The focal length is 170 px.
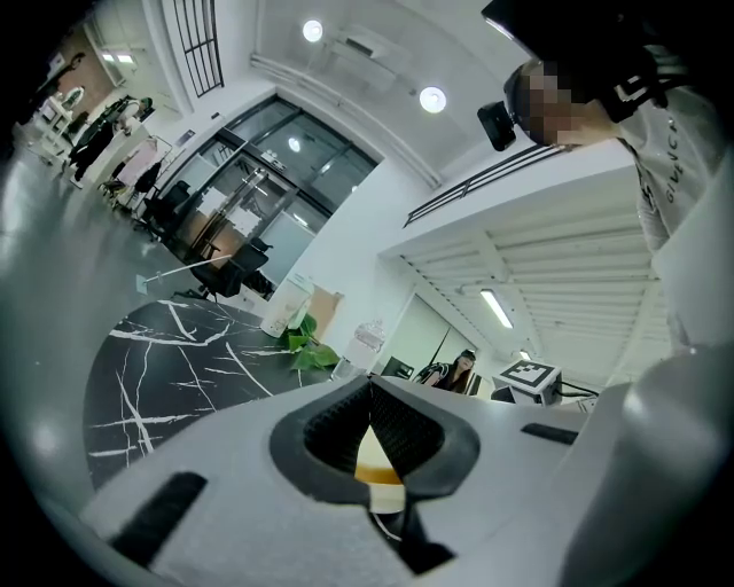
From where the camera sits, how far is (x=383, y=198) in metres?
3.54

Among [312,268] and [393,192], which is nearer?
[312,268]

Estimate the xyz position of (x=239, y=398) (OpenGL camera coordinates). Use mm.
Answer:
(-154, -128, -161)

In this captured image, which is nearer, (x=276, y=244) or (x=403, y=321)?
(x=276, y=244)

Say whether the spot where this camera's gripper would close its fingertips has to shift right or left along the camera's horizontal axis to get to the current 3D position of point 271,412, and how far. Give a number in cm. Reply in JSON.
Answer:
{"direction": "left", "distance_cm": 4.9}

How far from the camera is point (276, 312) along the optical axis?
0.46 meters

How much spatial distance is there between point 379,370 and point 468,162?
501.5 centimetres

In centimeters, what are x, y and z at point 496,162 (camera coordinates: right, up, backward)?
(226.3, 230.4, -220.8)

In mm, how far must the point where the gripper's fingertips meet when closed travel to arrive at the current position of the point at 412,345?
4217

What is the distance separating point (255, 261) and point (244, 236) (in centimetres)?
146.1

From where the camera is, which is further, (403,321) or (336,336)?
(403,321)

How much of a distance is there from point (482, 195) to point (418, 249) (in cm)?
128.9

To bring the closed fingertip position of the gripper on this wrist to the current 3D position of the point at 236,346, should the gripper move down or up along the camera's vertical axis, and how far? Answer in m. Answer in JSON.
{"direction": "down", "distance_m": 0.047}

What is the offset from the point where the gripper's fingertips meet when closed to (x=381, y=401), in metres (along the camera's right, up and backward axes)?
(0.000, -0.009, 0.021)

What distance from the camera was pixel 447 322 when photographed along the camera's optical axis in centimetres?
442.3

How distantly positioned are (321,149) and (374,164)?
52.57 inches

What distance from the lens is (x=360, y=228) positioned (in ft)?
11.05

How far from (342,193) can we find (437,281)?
9.529 feet

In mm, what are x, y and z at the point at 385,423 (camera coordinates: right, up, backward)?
(10, -74, -83)

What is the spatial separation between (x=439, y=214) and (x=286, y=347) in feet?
8.01

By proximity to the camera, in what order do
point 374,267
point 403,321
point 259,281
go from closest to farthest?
point 259,281
point 374,267
point 403,321

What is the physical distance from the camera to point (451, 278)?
330.6 cm

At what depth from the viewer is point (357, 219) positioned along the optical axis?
3.34 metres

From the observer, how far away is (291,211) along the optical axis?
320.0 cm

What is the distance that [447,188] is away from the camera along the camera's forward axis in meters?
3.23

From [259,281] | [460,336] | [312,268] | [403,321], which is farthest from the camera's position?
[460,336]

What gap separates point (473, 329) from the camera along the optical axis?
4673mm
